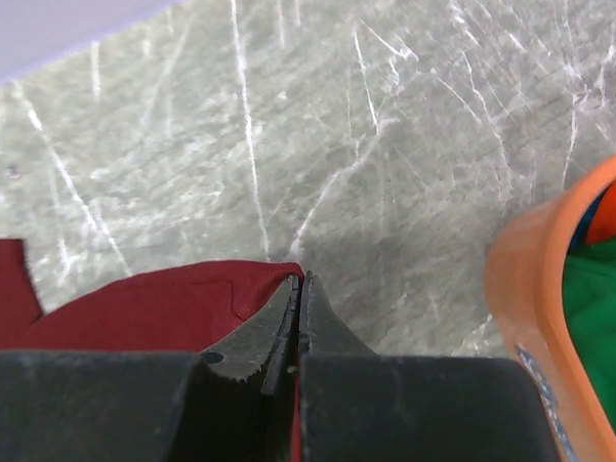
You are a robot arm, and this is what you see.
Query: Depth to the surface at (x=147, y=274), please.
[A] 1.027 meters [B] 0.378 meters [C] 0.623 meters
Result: B
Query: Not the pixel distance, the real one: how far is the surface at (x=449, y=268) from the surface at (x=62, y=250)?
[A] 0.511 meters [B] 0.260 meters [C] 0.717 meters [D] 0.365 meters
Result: D
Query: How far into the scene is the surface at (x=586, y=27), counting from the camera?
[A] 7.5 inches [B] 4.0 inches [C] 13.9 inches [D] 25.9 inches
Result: C
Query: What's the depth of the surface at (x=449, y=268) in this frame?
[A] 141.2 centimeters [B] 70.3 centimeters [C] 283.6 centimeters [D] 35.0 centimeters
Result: D
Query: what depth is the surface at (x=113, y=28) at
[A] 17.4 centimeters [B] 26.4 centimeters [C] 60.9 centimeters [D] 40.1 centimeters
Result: D
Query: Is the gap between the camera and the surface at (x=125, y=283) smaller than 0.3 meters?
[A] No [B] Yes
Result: A
